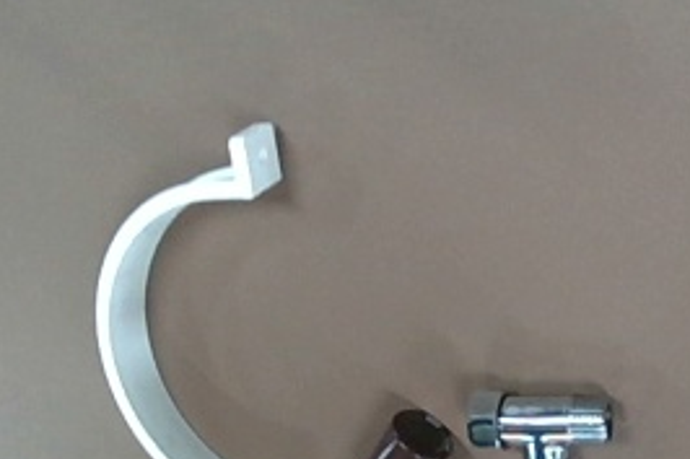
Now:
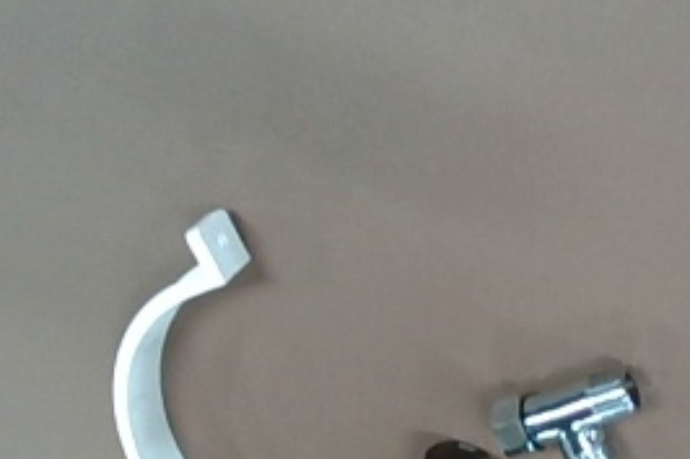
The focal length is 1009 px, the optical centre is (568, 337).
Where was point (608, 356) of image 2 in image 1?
[595, 382]
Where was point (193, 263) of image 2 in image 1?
[225, 164]
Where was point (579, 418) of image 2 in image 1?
[552, 433]
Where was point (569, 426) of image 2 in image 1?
[540, 437]
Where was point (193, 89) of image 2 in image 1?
[280, 0]
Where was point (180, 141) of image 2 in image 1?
[249, 44]
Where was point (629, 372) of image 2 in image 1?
[610, 403]
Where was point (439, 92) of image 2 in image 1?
[521, 88]
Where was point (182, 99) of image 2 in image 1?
[266, 6]
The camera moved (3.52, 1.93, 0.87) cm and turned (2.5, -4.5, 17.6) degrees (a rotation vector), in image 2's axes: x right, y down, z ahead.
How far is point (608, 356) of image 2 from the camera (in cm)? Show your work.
Match in image 1: (595, 382)
Lens distortion: small
Corrected for the turn = (595, 382) rotated by (-2.5, 4.5, -17.6) degrees = (693, 403)
Parallax in x = 693 − 608 = 85 px
Pixels from centre = 693 − 568 = 125 px
Depth = (focal length × move right − pixels from centre × move ahead) ÷ parallax = (1009 × 3.52 − 125 × 0.87) ÷ 85 = (3551.68 − 108.75) ÷ 85 = 3442.93 ÷ 85 = 40.5 cm
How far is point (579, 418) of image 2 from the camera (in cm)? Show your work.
Match in image 1: (552, 433)
Lens distortion: small
Corrected for the turn = (552, 433) rotated by (-2.5, 4.5, -17.6) degrees = (667, 466)
Parallax in x = 667 − 579 = 88 px
Pixels from centre = 667 − 568 = 99 px
Depth = (focal length × move right − pixels from centre × move ahead) ÷ parallax = (1009 × 3.52 − 99 × 0.87) ÷ 88 = (3551.68 − 86.13) ÷ 88 = 3465.55 ÷ 88 = 39.4 cm
